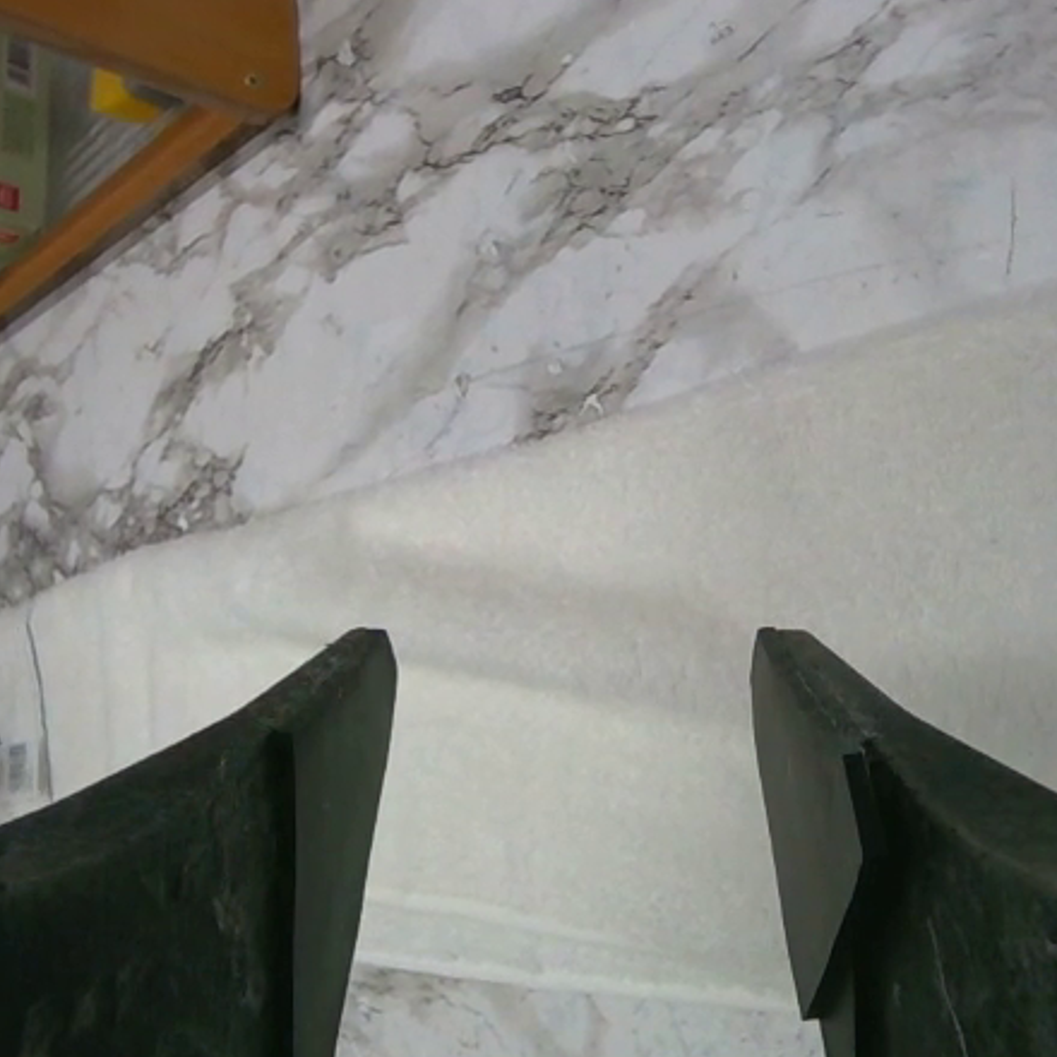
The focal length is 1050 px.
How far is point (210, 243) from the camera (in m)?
0.447
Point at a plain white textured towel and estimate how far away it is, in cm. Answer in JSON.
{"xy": [930, 493], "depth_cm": 23.2}
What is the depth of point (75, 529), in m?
0.520
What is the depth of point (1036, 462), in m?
0.217
